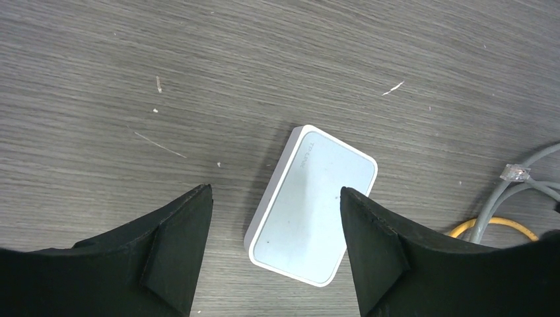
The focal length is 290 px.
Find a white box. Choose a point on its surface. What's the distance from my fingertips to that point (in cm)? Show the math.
Where the fingertips would meet: pixel (275, 194), depth: about 14.9 cm
White box: pixel (294, 244), depth: about 19.9 cm
Forward = object depth - fingertip depth = 19.9 - 14.9 = 5.0 cm
Right of the fingertips: about 1.3 cm
Down from the fingertips: about 4.1 cm
Distance = sqrt(forward^2 + right^2 + down^2) = sqrt(5.0^2 + 1.3^2 + 4.1^2) = 6.6 cm
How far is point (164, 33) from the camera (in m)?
0.191
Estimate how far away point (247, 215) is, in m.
0.212
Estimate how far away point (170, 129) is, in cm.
19.4
